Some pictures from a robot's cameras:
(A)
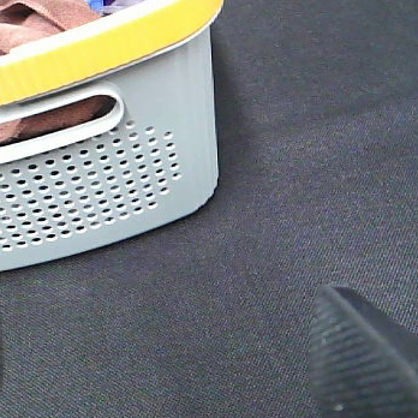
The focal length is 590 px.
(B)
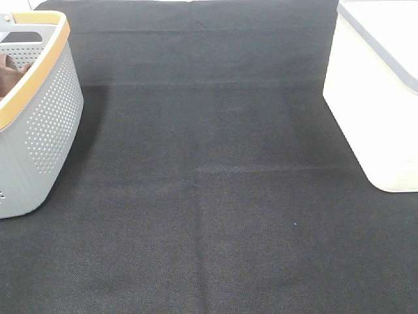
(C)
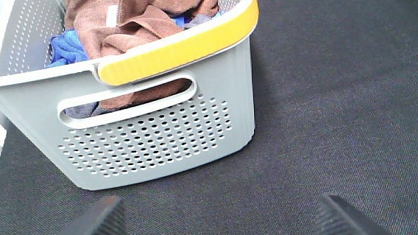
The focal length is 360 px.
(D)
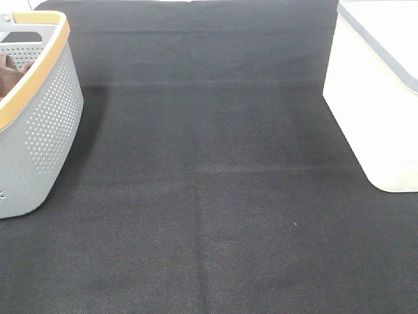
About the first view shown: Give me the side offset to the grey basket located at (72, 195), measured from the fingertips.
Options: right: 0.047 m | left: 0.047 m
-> left: 0.047 m
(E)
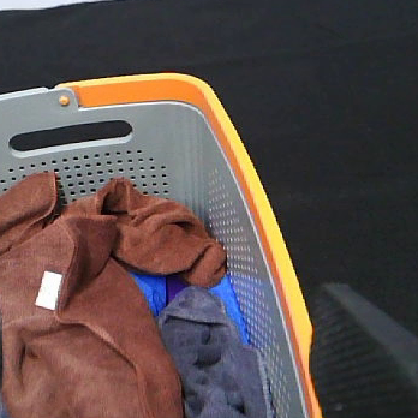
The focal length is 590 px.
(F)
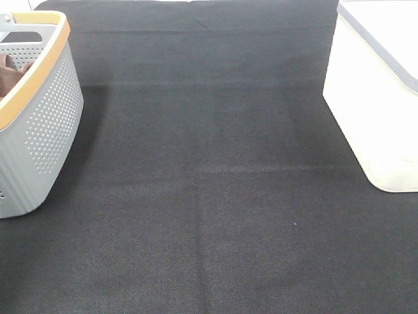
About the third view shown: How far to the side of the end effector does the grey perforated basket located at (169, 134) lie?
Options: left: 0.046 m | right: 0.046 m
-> left: 0.046 m
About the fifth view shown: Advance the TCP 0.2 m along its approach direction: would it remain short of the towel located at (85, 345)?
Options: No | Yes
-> Yes
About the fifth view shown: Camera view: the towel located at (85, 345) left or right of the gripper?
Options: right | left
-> left
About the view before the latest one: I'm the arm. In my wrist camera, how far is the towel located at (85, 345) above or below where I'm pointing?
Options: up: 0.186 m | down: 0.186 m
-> down: 0.186 m
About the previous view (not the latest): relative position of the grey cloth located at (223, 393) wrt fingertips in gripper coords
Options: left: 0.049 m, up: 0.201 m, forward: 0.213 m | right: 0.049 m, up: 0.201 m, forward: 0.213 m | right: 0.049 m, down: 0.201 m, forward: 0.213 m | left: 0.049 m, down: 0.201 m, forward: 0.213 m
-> right: 0.049 m, down: 0.201 m, forward: 0.213 m
